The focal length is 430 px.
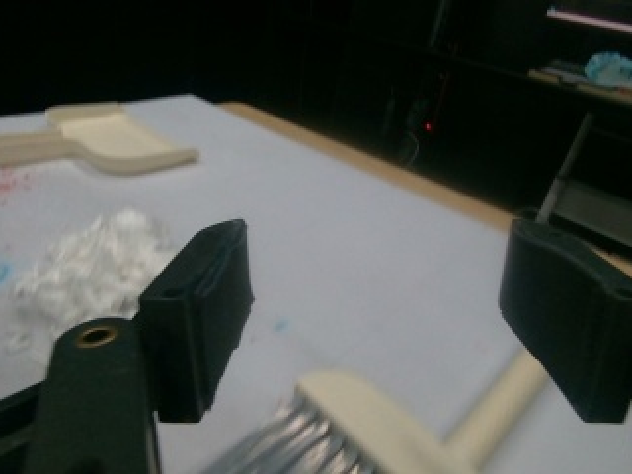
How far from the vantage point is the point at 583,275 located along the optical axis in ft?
0.235

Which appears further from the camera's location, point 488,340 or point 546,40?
point 546,40

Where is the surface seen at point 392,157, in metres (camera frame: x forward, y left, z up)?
(1.996, -0.359, 0.375)

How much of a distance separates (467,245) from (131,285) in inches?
11.57

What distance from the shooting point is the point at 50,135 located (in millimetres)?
462

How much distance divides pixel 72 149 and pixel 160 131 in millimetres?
121

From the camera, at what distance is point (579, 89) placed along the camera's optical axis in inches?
40.80

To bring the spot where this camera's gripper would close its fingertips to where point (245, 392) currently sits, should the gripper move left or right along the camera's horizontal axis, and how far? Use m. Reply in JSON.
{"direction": "left", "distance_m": 0.054}

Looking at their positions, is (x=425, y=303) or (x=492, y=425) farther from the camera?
(x=425, y=303)

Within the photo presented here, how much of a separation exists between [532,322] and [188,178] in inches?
16.35

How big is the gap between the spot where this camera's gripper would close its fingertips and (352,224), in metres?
0.307

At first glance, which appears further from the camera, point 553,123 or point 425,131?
point 425,131

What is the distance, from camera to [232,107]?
0.731 m

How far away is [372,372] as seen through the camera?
0.262 metres

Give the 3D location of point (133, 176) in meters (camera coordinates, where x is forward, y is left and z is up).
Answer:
(0.440, 0.182, 0.060)

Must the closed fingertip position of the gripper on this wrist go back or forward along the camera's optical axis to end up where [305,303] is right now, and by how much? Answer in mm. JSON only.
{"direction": "forward", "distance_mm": 198}

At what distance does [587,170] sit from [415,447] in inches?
62.34

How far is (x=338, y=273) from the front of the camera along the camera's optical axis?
1.133ft

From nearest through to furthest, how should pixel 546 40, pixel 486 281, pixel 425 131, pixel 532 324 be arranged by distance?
1. pixel 532 324
2. pixel 486 281
3. pixel 546 40
4. pixel 425 131

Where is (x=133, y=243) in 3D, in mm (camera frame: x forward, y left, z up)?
(337, 139, -5)

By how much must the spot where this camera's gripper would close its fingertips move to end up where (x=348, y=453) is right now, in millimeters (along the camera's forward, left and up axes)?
(97, 0, -99)

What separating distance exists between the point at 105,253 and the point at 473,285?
0.289m

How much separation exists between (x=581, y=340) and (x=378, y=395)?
0.184 m

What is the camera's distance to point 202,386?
7.4 cm

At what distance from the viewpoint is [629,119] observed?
971 mm

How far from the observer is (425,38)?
5.217ft

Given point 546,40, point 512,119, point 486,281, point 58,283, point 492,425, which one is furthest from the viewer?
point 512,119
